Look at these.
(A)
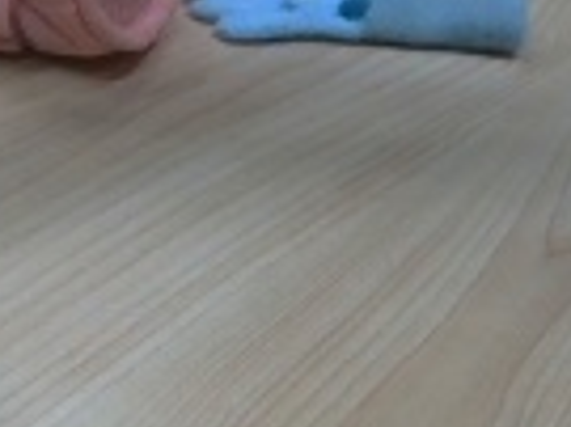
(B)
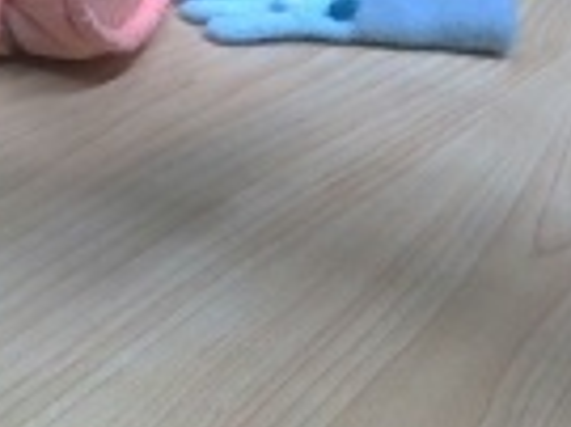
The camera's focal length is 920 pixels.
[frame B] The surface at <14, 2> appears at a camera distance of 28.8 centimeters.
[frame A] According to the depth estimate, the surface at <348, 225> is 24.9 centimeters from the camera.
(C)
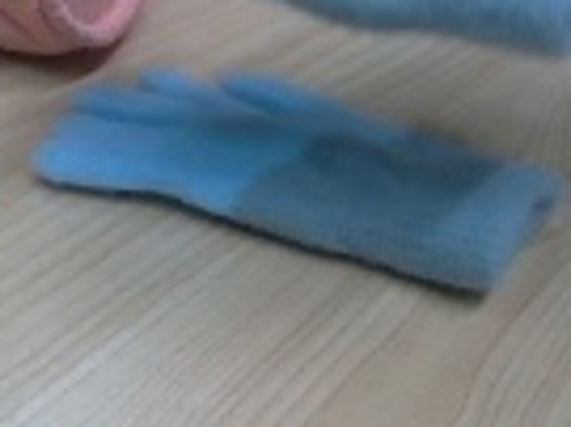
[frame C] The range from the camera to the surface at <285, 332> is 20.6 centimeters.
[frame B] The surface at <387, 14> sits 36.1 centimeters from the camera.
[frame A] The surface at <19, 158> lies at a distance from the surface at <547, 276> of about 14.5 centimeters.
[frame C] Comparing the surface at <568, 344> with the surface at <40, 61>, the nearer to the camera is the surface at <568, 344>.
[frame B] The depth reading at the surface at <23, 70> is 30.5 centimeters.
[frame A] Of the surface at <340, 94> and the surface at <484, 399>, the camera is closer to the surface at <484, 399>.
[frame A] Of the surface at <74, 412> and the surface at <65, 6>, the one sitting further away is the surface at <65, 6>.
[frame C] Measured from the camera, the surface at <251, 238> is 23.5 centimeters away.
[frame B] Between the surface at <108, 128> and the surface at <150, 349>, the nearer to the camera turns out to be the surface at <150, 349>.
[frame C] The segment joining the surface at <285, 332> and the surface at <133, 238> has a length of 4.8 centimeters.
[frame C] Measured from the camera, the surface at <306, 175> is 24.2 centimeters away.
